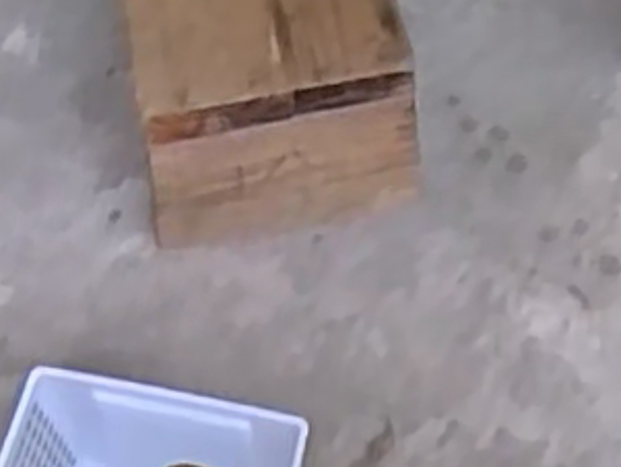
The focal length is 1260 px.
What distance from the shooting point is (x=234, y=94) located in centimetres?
75.5

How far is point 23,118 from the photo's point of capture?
0.94 meters

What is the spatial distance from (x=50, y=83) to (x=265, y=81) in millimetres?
261

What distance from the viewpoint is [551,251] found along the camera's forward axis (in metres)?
0.85

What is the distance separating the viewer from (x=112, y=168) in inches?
35.83

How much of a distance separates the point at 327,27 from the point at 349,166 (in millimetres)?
95

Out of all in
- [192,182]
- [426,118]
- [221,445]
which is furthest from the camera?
[426,118]

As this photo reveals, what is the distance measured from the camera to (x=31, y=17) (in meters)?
0.99

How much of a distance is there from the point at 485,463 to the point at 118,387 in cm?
23.3

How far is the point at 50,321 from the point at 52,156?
13.9 cm

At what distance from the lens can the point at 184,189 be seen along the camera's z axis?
81.7 cm

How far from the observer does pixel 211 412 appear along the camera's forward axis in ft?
2.36

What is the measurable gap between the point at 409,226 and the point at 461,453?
0.525ft

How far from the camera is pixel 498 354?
2.691ft

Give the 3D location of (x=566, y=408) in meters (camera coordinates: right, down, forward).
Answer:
(0.160, 0.109, 0.803)

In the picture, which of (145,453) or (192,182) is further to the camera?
(192,182)

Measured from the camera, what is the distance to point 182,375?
83.0 cm

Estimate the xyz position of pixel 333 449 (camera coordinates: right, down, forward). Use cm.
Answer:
(1.4, 13.3, 79.0)

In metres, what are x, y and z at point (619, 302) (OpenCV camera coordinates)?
(0.203, 0.045, 0.834)

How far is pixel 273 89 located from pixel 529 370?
0.24 metres

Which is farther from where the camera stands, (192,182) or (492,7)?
(492,7)

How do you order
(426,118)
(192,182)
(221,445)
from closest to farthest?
(221,445) < (192,182) < (426,118)

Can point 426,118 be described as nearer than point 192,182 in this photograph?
No
